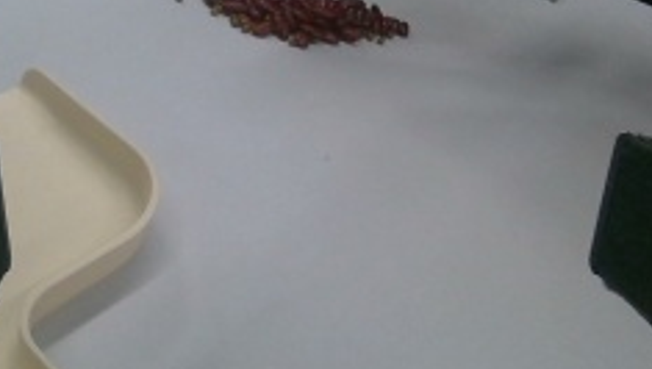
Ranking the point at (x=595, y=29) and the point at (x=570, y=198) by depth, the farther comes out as the point at (x=595, y=29).
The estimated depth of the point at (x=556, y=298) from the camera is 10.0in.
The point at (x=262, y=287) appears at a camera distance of 8.3in.
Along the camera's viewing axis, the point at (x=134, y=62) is 11.2in out.
